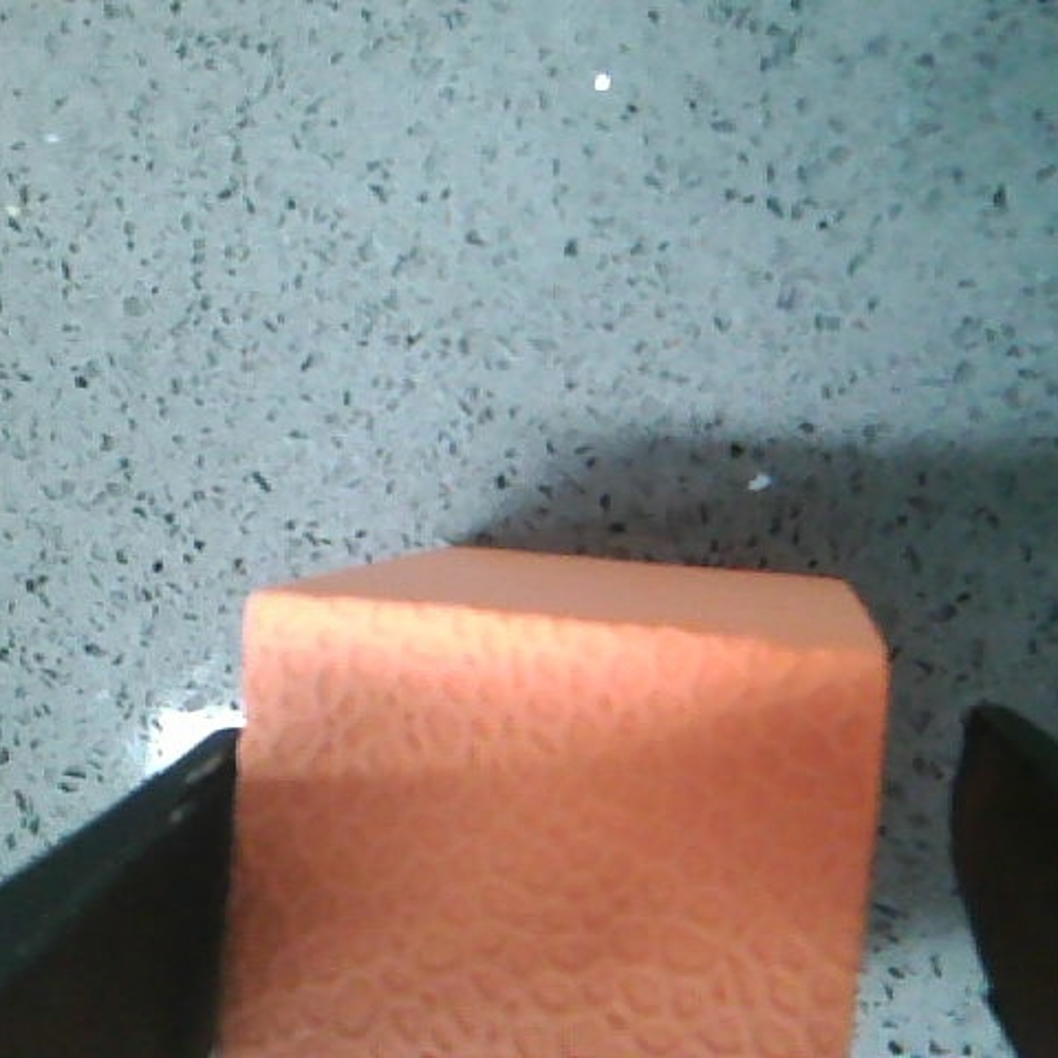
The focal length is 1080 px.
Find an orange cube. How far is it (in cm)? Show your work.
Position in the image: (556, 810)
Edge pixels: (238, 796), (874, 831)
Span in the image = sqrt((874 - 238)**2 + (831 - 796)**2) = 637 px
Physical span ~ 5.9 cm
Depth = focal length * physical span / span in the image = 1080 * 5.9 / 637 = 10.0 cm
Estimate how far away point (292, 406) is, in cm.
16.9
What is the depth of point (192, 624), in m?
0.17
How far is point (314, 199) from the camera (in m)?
0.17
